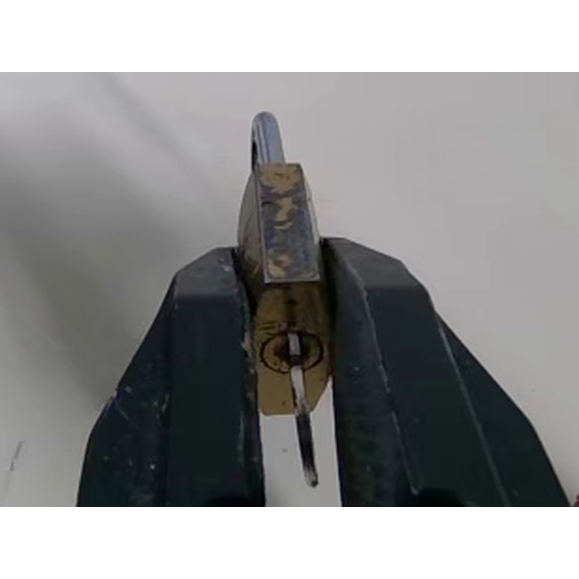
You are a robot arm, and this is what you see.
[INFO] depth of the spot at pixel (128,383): 72mm
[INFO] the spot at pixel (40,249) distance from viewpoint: 266mm
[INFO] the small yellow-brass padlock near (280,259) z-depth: 91mm
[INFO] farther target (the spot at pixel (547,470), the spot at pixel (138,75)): The spot at pixel (138,75)
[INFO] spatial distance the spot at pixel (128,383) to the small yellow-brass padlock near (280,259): 27mm
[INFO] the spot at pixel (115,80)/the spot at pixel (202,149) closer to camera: The spot at pixel (202,149)
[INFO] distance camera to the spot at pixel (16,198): 287mm
